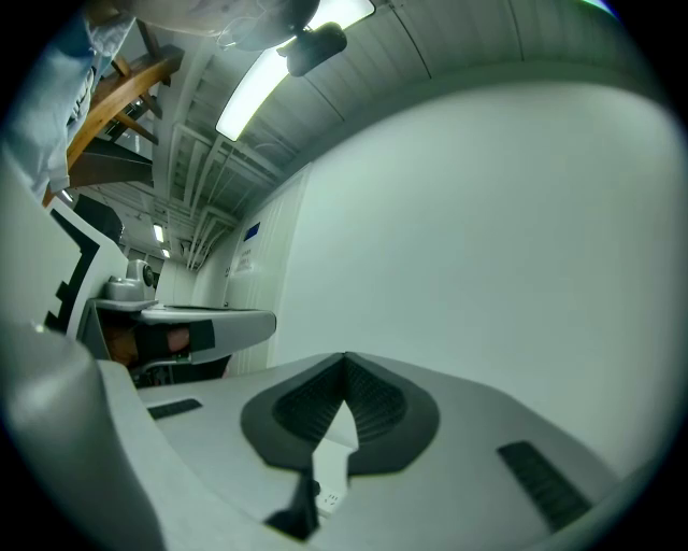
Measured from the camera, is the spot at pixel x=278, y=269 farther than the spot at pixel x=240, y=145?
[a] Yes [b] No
[b]
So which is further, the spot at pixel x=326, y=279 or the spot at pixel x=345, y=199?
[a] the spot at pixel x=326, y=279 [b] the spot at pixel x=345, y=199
[b]
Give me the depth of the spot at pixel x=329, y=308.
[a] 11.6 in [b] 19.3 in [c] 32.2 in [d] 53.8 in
[b]
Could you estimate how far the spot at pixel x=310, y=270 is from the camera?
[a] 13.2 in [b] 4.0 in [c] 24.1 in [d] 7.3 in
[c]
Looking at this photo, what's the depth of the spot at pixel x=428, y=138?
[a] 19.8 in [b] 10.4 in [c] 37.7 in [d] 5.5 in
[a]
